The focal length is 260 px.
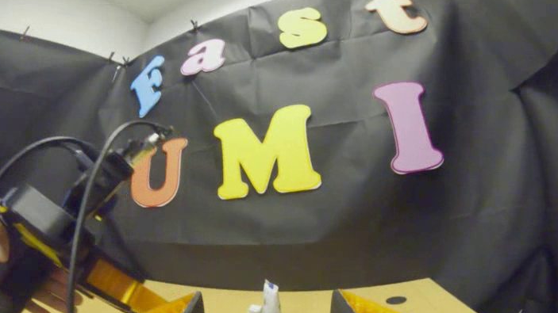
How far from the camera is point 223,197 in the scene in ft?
2.627

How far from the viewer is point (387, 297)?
47.0cm

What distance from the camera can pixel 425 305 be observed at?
0.376 meters

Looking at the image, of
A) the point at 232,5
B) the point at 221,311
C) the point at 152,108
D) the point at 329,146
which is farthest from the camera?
the point at 232,5

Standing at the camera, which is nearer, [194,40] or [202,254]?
[202,254]

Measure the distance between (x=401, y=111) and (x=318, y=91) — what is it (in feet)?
0.901

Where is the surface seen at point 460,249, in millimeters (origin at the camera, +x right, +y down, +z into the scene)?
(493, 262, 506)

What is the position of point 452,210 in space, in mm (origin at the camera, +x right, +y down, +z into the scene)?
(465, 147, 545)

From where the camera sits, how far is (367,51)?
771mm

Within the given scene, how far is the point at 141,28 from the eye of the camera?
1.705 metres

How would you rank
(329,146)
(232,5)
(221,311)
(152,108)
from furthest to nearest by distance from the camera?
1. (232,5)
2. (152,108)
3. (329,146)
4. (221,311)

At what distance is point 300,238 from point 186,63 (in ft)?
3.166

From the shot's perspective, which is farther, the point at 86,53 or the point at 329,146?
the point at 86,53

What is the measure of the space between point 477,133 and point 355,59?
472 mm

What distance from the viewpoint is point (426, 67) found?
0.663 metres

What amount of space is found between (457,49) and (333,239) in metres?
0.833

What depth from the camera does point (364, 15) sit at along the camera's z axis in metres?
0.817

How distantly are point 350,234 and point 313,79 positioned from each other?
567mm

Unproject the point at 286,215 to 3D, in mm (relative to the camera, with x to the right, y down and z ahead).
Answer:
(22, 195, 716)

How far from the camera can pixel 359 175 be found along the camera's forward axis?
66.6cm

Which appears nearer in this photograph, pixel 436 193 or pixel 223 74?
pixel 436 193

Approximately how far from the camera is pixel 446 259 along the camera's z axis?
520 mm

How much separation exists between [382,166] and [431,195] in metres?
0.163
